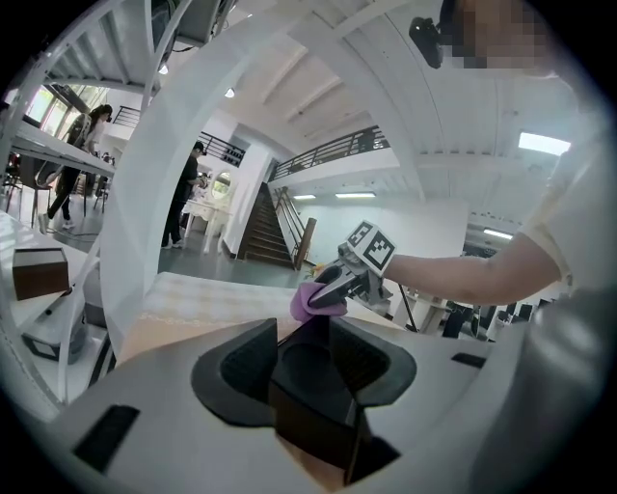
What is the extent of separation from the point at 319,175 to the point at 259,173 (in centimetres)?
171.3

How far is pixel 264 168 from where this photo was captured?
7.732ft

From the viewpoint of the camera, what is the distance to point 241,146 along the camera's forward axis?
4655 mm

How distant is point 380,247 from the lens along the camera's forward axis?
9.08 inches

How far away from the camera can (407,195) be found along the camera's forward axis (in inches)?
112.54

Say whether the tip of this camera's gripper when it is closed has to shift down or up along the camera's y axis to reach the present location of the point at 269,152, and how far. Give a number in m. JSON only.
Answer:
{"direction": "up", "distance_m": 1.756}

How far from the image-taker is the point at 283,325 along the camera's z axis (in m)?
0.332

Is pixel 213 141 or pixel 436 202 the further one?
pixel 213 141

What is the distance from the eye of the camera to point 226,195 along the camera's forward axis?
251.7cm

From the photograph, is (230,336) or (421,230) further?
(421,230)

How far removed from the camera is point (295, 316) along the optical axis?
276 millimetres

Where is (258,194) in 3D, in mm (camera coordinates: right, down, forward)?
(-787, -917, 2399)

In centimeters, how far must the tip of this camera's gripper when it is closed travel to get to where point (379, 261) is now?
17.3

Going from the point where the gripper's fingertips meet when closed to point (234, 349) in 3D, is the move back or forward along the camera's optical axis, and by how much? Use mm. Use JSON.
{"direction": "back", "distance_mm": 54}

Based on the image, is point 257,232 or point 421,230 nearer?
point 421,230

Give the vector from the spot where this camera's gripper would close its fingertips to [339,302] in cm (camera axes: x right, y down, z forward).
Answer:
(6.1, 5.4, 15.7)

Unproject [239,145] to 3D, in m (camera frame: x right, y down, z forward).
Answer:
(-2.443, -3.865, 4.609)

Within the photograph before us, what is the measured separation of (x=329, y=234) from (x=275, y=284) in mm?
2621

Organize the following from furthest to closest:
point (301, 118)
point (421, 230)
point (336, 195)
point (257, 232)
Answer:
point (301, 118)
point (336, 195)
point (257, 232)
point (421, 230)

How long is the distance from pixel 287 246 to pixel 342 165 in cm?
234.5

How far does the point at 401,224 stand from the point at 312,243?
101.95 inches

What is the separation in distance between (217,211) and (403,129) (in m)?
2.978

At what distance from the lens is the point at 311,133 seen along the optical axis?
16.186 feet

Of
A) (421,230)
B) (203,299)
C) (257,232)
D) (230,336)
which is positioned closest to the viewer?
(230,336)

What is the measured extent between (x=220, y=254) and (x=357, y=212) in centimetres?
339.7

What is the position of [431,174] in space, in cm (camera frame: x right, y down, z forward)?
(222.2, -127.5, 191.1)

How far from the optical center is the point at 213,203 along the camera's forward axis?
2349 millimetres
